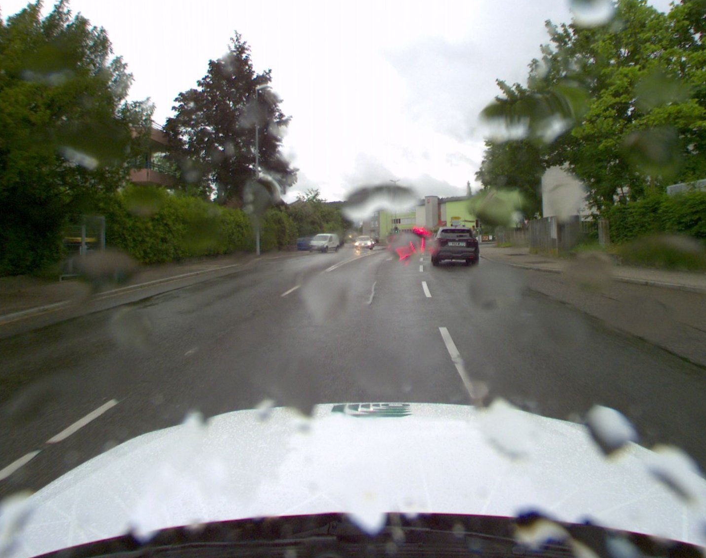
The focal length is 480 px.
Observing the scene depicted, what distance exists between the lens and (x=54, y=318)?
30.4 ft

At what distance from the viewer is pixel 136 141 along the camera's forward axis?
43.0 feet

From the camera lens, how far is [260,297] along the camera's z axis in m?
10.8

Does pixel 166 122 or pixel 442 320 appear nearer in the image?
pixel 442 320

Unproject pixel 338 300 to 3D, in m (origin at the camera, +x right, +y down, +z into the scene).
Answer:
(-0.31, 0.42, 10.26)

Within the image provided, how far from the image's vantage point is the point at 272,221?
37.1 meters

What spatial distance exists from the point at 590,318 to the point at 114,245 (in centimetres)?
1618

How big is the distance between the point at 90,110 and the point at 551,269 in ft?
44.6

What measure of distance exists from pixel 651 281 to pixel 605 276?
1.64 meters

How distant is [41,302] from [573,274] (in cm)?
1375

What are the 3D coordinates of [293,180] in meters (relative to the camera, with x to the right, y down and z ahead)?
(-4.58, -7.55, 36.31)

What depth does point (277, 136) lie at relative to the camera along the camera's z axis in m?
36.3

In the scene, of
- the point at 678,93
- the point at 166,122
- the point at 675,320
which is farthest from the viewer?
the point at 166,122

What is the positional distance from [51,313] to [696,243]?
16410 mm

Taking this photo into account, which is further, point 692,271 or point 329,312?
point 692,271

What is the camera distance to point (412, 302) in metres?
9.62

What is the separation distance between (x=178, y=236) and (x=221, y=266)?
8.82 feet

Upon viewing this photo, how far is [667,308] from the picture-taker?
8.20 meters

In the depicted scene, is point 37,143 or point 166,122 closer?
point 37,143

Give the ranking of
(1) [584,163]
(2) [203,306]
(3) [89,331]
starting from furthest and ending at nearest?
(1) [584,163] > (2) [203,306] > (3) [89,331]

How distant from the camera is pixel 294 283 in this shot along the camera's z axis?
13.5 m

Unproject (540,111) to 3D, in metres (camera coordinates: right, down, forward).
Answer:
(8.86, -7.83, 21.74)

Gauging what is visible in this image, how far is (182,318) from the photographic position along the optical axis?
28.4 feet
